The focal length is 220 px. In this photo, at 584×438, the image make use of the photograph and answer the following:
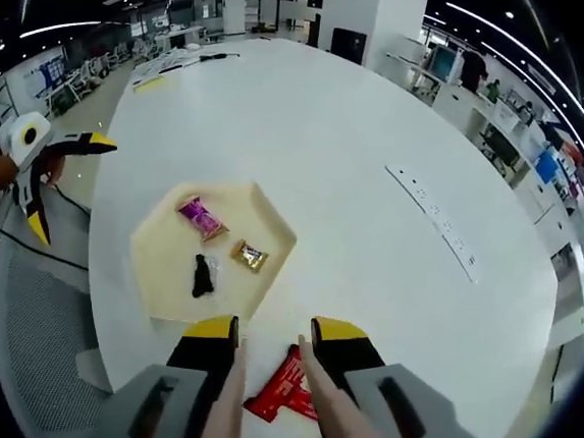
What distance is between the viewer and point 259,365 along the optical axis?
196mm

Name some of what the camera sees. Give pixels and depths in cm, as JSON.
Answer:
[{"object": "red packet", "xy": [282, 387], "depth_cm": 17.4}, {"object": "tray", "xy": [158, 273], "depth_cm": 23.6}]

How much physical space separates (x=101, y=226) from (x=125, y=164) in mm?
159

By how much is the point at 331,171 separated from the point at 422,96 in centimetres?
303.9

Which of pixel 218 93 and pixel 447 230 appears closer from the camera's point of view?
pixel 447 230

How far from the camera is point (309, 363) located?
7.2 centimetres

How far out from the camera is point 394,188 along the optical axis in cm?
37.1

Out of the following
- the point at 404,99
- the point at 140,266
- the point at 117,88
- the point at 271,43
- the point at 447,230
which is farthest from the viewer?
the point at 117,88

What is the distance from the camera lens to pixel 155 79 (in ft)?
2.164

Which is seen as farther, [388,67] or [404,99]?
[388,67]

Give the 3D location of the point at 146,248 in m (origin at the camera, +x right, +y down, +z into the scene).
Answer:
(-0.198, 0.039, 0.243)

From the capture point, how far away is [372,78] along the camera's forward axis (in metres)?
0.784

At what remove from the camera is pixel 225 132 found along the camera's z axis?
418mm

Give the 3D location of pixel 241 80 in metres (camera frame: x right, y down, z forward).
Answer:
(-0.164, -0.472, 0.609)

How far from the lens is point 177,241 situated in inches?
10.43

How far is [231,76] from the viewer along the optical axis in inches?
25.02

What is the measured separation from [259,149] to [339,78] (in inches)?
22.94

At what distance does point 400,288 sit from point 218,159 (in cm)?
36.7
